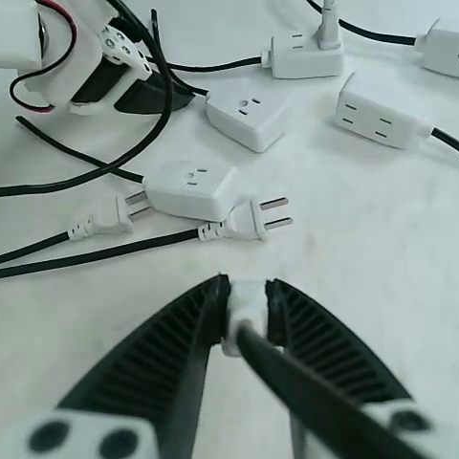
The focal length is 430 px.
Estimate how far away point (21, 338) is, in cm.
22.4
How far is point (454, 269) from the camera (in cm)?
20.9
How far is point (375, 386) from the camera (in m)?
0.087
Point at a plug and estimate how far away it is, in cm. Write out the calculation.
Pixel: (251, 117)
Opposite edges: (206, 107), (286, 128)
Apparent span = √((286 − 206)² + (128 − 107)²) = 83 px
True span ≈ 5.2 cm
Distance from the camera = focal length × true span ÷ apparent span = 430 × 5.2 ÷ 83 = 26.9 cm
